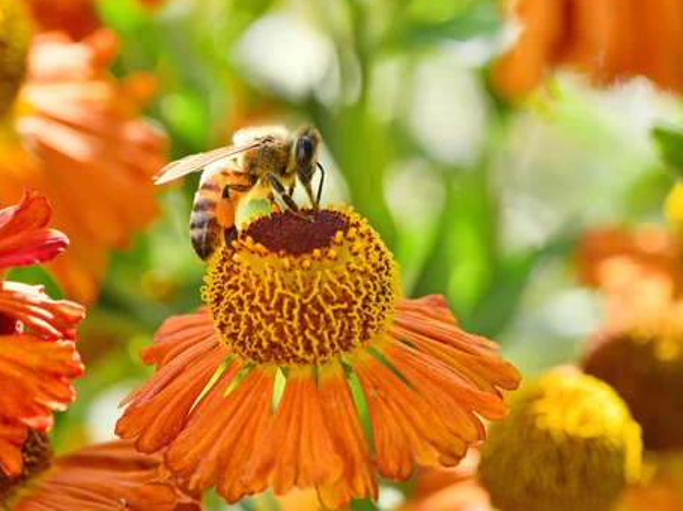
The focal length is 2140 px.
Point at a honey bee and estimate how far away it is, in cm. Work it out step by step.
Position in the image: (247, 179)
Opposite edges: (191, 209), (321, 140)
Apparent span = √((321 - 191)² + (209 - 140)²) = 147 px
Physical span ≈ 1.4 cm
Depth = focal length · physical span / apparent span = 2140 · 1.4 / 147 = 20.4 cm
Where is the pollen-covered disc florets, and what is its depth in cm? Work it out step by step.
Position in the image: (303, 287)
Opposite edges: (209, 307), (397, 268)
Apparent span = √((397 - 209)² + (307 - 268)²) = 192 px
Physical span ≈ 1.5 cm
Depth = focal length · physical span / apparent span = 2140 · 1.5 / 192 = 16.7 cm
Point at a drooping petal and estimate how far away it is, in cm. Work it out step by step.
Position in the image: (226, 438)
Opposite edges: (191, 486), (274, 367)
Apparent span = √((274 - 191)² + (486 - 367)²) = 145 px
Physical span ≈ 1.1 cm
Depth = focal length · physical span / apparent span = 2140 · 1.1 / 145 = 16.2 cm
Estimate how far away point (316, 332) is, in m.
0.171
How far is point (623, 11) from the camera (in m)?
0.237
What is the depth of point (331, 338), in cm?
17.1
